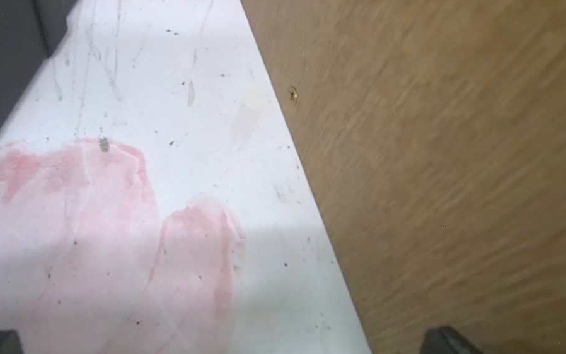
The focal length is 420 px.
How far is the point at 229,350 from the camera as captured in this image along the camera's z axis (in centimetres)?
14.7

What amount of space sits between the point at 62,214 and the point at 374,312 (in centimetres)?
11.4

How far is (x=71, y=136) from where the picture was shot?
0.534 feet

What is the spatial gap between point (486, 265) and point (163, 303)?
0.098 meters

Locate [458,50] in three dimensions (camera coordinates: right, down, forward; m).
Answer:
(0.036, -0.025, 0.093)

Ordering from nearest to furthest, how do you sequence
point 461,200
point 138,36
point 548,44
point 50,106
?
point 548,44
point 461,200
point 50,106
point 138,36

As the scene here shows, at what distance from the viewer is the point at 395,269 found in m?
0.135

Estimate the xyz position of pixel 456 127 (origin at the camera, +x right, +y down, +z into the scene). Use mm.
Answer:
(37, -11, 99)

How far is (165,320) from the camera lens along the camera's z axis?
5.71 inches

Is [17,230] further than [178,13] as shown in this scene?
No

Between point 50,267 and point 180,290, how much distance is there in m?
0.046

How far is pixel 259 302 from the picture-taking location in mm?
155

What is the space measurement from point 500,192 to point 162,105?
13.3cm

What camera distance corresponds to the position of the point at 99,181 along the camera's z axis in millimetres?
158

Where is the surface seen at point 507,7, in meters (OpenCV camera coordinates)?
(0.040, -0.029, 0.080)

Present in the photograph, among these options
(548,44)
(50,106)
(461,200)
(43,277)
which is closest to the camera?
(548,44)

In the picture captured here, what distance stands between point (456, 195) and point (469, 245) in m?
0.010

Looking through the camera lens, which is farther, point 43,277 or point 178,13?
point 178,13

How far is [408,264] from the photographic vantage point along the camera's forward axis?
128 mm

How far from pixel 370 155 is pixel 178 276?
77mm

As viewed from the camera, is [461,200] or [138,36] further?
[138,36]

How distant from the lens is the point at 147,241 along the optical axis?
15.4 cm

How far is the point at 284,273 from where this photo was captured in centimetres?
16.2
